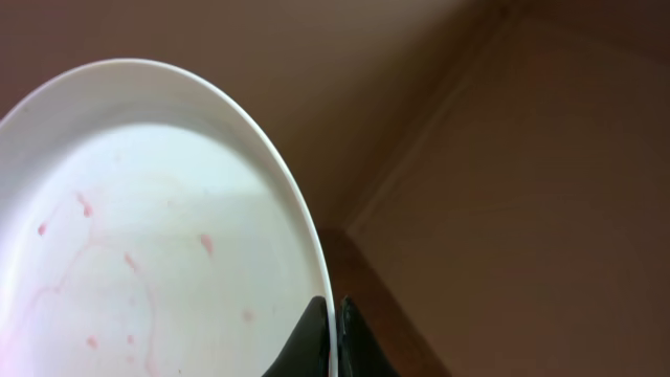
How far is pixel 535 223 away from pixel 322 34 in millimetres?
528

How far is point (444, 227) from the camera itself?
770 millimetres

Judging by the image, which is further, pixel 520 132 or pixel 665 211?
pixel 520 132

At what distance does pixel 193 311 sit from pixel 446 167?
73.9 centimetres

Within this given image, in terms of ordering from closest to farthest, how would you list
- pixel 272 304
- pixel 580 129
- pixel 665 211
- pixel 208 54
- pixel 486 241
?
pixel 272 304 → pixel 208 54 → pixel 665 211 → pixel 580 129 → pixel 486 241

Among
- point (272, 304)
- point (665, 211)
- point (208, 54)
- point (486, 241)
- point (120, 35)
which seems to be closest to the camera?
point (272, 304)

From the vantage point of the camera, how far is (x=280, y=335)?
0.104 m

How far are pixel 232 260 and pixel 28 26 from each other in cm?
40.1

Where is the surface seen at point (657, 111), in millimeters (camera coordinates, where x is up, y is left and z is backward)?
(126, -541, -559)

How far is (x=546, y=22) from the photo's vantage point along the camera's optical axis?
672 mm

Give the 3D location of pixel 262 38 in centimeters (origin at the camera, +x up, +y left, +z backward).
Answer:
(20.9, 9.8, -47.5)

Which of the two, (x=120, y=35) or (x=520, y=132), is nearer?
(x=120, y=35)

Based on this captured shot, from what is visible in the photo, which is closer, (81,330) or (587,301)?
(81,330)

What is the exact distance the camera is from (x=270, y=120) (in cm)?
58.1

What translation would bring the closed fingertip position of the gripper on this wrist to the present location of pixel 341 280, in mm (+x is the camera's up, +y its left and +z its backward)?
(-177, -23, -679)

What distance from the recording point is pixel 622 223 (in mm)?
573

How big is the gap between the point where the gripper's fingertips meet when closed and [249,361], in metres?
0.035

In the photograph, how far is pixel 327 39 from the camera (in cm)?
53.1

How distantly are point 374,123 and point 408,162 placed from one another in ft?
0.555

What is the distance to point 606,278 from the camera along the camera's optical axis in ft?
1.904

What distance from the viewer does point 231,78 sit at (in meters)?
0.491

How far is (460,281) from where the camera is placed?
737 mm

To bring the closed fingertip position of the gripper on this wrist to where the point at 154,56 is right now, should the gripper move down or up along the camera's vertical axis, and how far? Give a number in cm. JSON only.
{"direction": "up", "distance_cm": 19.7}

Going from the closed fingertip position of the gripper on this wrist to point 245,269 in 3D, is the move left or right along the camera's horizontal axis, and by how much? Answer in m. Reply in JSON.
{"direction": "left", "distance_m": 0.028}

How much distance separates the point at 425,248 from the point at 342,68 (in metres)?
0.452

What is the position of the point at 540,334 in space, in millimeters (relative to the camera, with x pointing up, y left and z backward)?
(-278, -394, -634)

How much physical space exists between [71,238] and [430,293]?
2.493 ft
